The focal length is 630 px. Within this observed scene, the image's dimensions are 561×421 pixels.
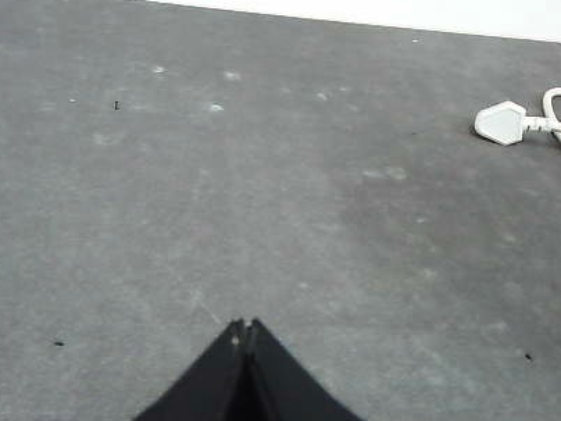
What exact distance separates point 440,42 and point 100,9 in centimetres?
37.5

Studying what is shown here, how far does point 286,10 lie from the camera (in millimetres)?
724

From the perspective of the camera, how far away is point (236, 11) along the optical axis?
70.9 centimetres

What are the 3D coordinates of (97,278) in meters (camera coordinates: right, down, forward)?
(-0.090, 0.034, 0.308)

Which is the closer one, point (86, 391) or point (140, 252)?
point (86, 391)

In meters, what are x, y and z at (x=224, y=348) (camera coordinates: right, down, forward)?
(-0.010, 0.025, 0.114)

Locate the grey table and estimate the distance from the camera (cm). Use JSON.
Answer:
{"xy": [70, 228], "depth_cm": 33.7}

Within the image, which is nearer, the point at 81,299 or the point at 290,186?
the point at 81,299

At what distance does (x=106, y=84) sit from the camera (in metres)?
0.50

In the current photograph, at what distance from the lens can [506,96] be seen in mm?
611

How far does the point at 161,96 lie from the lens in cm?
49.6

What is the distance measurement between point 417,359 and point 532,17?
0.61 metres

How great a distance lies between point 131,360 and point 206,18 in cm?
48.7

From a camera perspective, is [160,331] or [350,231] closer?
[160,331]

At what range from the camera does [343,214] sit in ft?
1.29

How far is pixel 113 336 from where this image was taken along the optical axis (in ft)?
0.91

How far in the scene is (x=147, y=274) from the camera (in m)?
0.32

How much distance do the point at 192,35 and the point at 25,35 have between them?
0.516 feet
